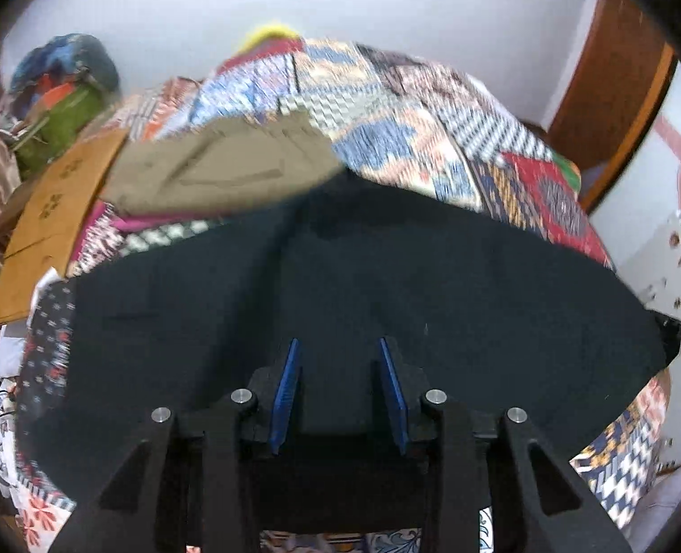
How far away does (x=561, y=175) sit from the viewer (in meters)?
0.34

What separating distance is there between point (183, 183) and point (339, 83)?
37.0 cm

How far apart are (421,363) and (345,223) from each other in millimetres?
112

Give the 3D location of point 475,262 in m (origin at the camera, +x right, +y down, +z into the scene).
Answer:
(0.097, -0.010, 0.182)

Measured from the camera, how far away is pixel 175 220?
0.845ft

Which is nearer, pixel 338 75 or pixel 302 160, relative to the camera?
pixel 302 160

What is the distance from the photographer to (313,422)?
0.12 meters

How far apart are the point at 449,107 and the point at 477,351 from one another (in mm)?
416

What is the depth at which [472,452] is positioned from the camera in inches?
2.06

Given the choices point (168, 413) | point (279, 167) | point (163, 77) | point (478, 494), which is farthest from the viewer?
point (163, 77)

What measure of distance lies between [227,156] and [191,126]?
0.792 ft

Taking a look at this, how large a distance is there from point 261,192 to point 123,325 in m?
0.18

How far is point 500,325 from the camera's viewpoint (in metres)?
0.15

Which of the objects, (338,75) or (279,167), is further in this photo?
(338,75)

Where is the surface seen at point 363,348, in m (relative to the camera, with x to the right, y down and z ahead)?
(0.013, 0.040, 0.148)

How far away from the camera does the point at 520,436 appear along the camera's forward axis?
54mm

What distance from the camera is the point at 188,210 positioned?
0.25 metres

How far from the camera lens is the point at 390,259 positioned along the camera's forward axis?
182mm

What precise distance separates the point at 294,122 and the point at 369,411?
349mm

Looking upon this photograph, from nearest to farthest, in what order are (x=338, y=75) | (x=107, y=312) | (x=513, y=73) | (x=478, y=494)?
(x=478, y=494) < (x=107, y=312) < (x=338, y=75) < (x=513, y=73)

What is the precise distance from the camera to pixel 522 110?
1.50m

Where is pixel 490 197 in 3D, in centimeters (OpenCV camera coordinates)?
(17.0, -9.0, 27.0)

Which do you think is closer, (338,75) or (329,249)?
(329,249)
